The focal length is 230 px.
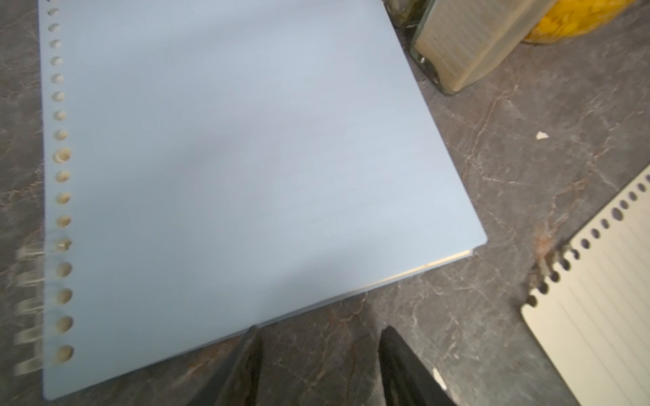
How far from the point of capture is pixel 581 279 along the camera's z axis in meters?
0.12

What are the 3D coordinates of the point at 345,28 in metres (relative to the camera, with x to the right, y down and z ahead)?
(0.013, -0.100, 0.138)

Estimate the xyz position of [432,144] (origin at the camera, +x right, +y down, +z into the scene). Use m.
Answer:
(0.059, -0.031, 0.124)

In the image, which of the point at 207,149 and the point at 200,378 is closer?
the point at 200,378

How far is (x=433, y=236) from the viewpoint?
0.367 ft

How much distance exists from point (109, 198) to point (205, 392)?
0.10 meters

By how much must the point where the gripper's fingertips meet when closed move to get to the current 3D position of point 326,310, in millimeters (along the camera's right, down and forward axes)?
(2, -6, 8)

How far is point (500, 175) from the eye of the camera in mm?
128

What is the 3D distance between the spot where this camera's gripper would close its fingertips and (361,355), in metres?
0.02

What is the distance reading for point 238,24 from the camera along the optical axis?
134 millimetres

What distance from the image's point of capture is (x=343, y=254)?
0.11 m

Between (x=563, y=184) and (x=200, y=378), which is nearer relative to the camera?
(x=200, y=378)

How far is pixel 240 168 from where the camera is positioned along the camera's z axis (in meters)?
0.11

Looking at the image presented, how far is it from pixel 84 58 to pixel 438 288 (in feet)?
0.70

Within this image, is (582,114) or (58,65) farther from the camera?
(582,114)

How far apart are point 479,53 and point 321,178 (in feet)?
0.32

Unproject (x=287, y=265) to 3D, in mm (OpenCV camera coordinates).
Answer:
(-17, 26, 105)

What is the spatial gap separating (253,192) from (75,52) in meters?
0.12

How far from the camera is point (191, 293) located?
0.10 meters

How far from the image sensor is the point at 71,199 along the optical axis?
0.10 meters

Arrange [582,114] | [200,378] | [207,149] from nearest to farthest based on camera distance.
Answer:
1. [200,378]
2. [207,149]
3. [582,114]

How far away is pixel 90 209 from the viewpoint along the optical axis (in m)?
0.10

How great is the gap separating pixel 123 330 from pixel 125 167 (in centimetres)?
6.9

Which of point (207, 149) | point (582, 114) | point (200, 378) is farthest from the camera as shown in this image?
point (582, 114)

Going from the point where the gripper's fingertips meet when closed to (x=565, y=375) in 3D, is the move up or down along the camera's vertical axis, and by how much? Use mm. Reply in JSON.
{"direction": "down", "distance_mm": 24}

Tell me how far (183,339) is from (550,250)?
0.18 m

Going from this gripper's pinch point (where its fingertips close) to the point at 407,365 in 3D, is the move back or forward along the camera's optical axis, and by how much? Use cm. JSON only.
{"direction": "back", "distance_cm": 2.5}
